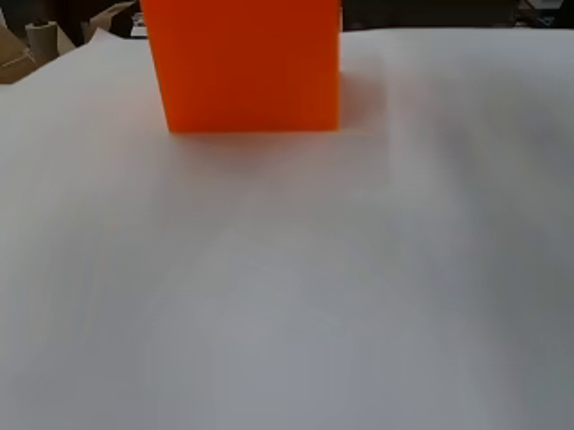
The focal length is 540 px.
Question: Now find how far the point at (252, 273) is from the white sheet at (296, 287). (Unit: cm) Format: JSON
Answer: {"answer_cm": 1.1}

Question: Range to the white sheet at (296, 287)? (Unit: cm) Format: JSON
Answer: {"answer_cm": 11.2}

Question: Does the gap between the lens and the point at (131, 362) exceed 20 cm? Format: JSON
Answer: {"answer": false}

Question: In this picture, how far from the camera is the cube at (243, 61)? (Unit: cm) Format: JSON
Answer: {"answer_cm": 15.4}

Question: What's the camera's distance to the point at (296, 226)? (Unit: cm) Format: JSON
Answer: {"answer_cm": 12.9}

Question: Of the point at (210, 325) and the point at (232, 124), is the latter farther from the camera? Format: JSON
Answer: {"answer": true}

